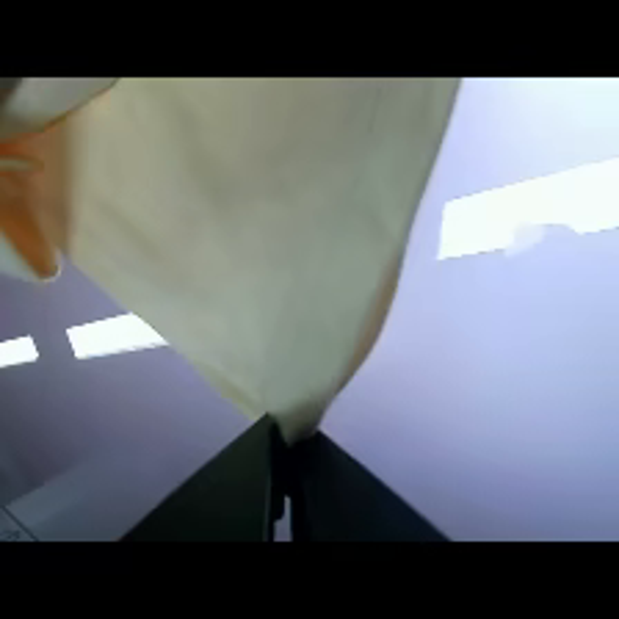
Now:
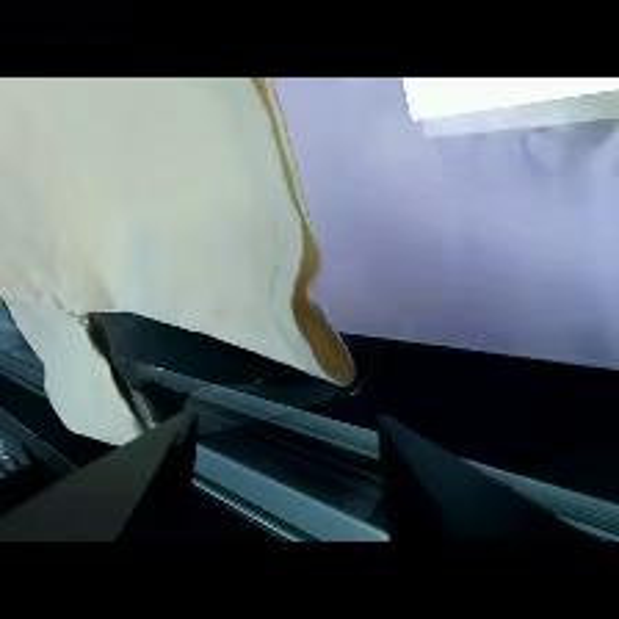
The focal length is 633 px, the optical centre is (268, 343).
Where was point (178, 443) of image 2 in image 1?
on the gripper
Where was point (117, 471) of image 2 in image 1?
on the gripper
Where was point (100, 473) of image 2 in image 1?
on the gripper
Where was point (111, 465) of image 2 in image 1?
on the gripper
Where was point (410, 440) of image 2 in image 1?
on the gripper
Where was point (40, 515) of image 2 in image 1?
on the gripper
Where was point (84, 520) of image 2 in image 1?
on the gripper
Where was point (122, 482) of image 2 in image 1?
on the gripper
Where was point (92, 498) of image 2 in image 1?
on the gripper
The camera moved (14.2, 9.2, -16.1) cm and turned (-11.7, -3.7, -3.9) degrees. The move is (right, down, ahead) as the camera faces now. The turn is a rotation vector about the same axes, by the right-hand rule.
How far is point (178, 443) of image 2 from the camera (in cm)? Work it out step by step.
Same point in image 1: it moves with the camera, so can't triangulate
Estimated depth ≈ 17.6 cm
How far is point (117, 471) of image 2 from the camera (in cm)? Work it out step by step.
Same point in image 1: it moves with the camera, so can't triangulate
Estimated depth ≈ 14.9 cm
